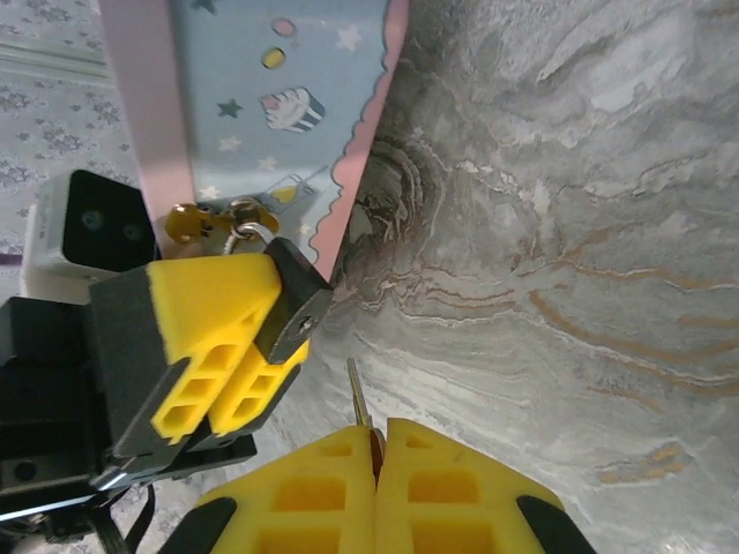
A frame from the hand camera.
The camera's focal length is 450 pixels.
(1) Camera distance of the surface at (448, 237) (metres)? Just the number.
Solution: 0.161
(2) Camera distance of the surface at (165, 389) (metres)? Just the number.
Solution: 0.132
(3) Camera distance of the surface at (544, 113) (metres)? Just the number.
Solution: 0.124
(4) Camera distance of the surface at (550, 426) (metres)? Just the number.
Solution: 0.126
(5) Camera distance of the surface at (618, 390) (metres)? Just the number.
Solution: 0.108
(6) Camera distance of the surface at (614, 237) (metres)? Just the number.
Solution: 0.108
